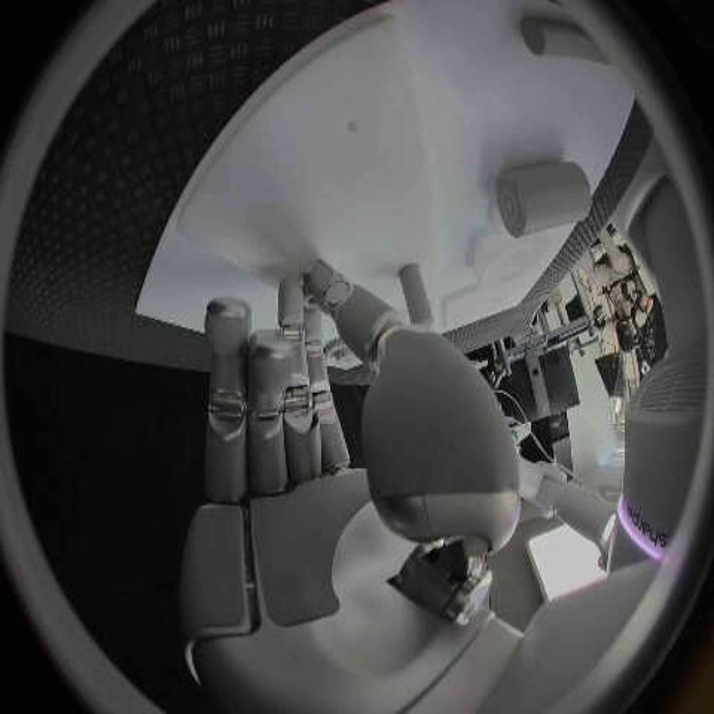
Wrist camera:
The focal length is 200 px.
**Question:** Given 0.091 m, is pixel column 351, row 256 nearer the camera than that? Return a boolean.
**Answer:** False

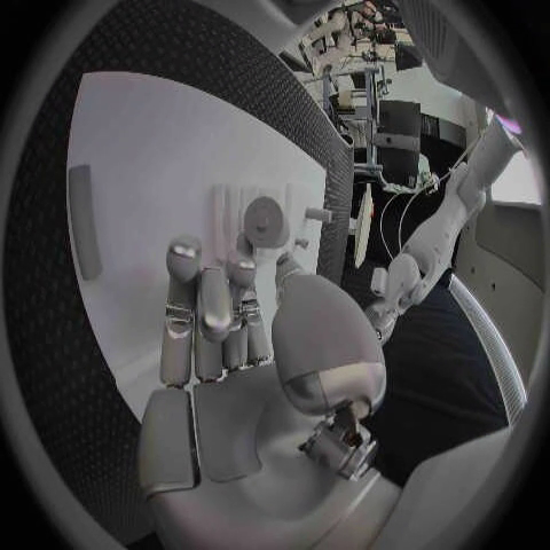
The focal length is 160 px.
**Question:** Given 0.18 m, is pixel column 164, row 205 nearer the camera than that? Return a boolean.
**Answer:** True

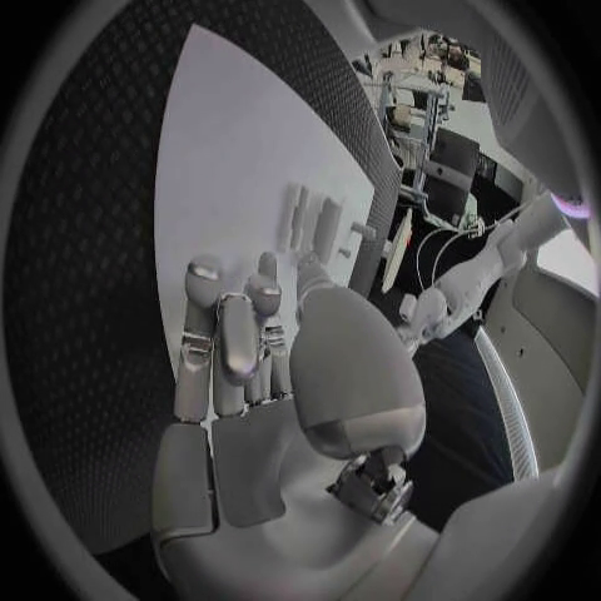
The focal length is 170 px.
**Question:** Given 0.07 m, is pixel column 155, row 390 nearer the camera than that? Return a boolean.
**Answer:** False

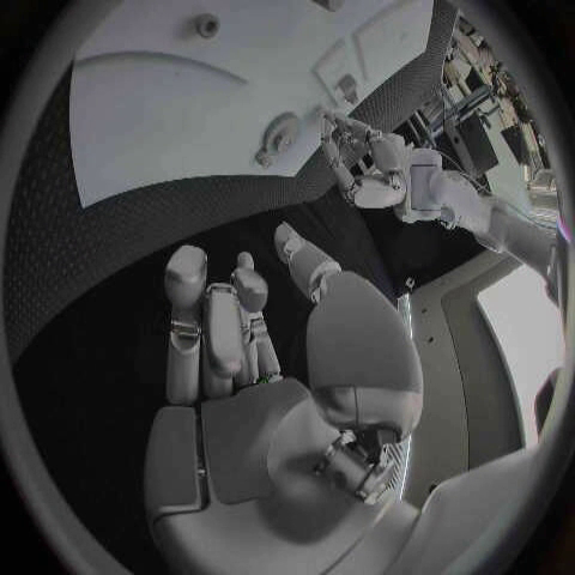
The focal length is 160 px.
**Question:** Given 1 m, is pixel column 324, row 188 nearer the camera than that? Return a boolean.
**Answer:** True

